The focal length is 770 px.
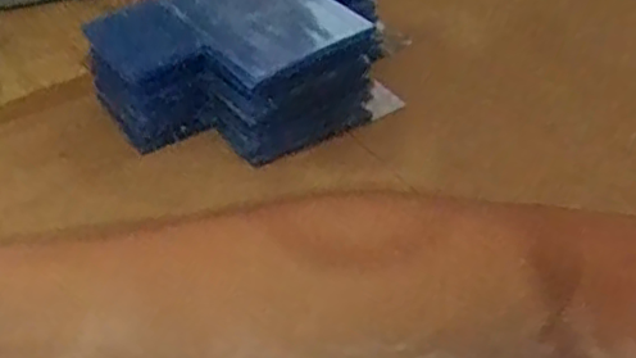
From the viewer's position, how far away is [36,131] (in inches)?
17.88

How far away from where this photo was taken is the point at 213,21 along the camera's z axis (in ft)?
1.437

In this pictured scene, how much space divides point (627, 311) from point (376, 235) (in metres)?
0.090

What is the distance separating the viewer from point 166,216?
1.344 feet

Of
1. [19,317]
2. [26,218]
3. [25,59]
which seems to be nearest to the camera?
[19,317]

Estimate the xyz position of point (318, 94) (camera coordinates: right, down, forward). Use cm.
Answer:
(0.0, -4.7, 42.9)

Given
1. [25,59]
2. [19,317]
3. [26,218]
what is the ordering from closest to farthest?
[19,317], [26,218], [25,59]

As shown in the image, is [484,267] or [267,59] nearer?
[484,267]

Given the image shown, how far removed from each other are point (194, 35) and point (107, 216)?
0.113 m

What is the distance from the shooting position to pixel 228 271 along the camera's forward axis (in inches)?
11.12

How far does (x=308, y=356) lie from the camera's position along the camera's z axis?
0.959 feet

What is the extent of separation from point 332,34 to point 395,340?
0.644 ft

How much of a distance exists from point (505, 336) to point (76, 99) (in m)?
0.304

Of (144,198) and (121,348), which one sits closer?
(121,348)

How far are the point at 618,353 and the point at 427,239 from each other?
77mm

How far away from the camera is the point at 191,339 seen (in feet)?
0.932

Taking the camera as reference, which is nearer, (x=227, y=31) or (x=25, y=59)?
(x=227, y=31)

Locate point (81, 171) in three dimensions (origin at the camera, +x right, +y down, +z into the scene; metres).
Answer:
(-0.135, -0.004, 0.428)

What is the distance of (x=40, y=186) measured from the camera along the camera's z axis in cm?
41.8

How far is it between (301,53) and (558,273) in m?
0.184

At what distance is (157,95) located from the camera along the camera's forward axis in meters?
0.433

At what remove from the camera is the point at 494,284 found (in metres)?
0.288

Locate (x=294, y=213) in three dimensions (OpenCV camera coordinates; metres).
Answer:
(-0.009, 0.013, 0.294)
